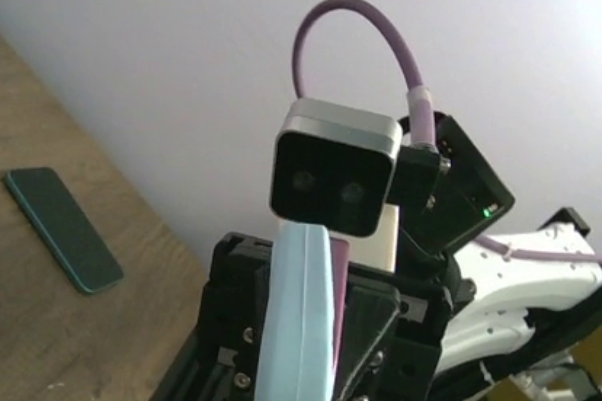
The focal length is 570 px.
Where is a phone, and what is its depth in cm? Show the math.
Pixel: (38, 191)
Opposite edges: (23, 169), (106, 288)
Size in pixels = sqrt((106 - 23)^2 + (288 - 169)^2) = 145 px
Actual size ≈ 14.9 cm
Distance = focal length * actual size / size in pixels = 570 * 14.9 / 145 = 58.6 cm
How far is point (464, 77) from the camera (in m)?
0.705
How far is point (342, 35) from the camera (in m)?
0.707
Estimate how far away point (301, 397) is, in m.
0.086
